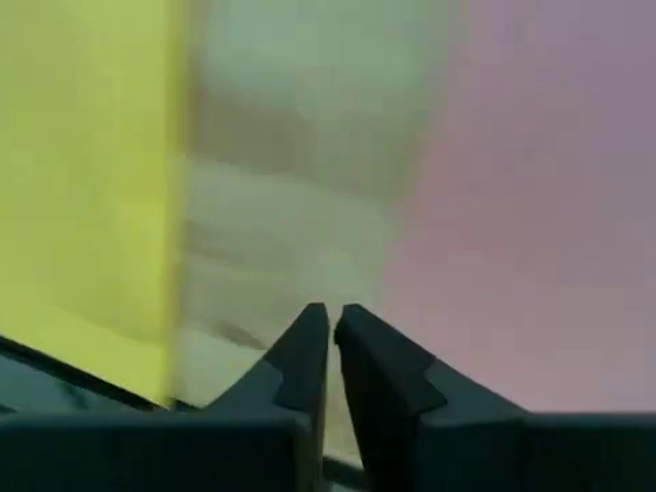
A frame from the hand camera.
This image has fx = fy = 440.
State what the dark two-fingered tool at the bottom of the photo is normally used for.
It is normally used for grasping and picking up objects.
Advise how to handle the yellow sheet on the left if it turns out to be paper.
Grip an edge gently, without creasing it.
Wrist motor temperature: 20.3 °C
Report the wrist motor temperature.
The wrist motor temperature is 20.3 °C.
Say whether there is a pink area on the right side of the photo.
Yes, there is.
Please tell me the depth of the bare wood strip seen at (283, 205) as seen from the camera. Report lengths in cm.
From the lens, the bare wood strip seen at (283, 205) is about 18.2 centimeters away.
